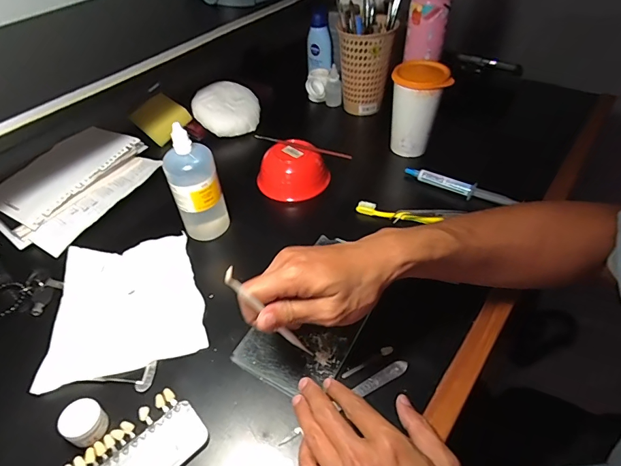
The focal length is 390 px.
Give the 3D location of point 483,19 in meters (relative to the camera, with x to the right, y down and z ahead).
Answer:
(0.459, -0.570, 1.072)

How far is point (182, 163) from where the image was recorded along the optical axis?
445mm

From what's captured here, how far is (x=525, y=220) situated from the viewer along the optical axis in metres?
0.358

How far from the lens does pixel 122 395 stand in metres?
0.362

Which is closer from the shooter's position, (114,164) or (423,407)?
(423,407)

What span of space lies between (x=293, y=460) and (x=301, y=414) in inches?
1.41

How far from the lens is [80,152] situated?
23.97 inches

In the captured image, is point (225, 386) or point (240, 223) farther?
point (240, 223)

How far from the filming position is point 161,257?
478mm

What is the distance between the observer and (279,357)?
39.0 centimetres

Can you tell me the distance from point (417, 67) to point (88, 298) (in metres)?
0.544

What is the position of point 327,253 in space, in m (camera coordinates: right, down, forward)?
(0.013, 0.017, 0.324)

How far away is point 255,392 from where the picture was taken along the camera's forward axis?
0.369m

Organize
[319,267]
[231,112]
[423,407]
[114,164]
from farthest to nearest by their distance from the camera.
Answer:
[231,112] → [114,164] → [423,407] → [319,267]

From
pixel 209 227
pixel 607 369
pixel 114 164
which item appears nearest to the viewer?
pixel 209 227

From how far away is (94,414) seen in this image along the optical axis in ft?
1.100

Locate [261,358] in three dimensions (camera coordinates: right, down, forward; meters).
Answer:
(-0.051, 0.127, 0.389)

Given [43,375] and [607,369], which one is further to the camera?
[607,369]

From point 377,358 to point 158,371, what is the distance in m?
0.221

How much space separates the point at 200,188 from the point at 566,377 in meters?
1.122

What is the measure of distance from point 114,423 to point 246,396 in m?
0.121

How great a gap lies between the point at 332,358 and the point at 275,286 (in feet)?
0.409

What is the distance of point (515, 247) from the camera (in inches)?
13.94
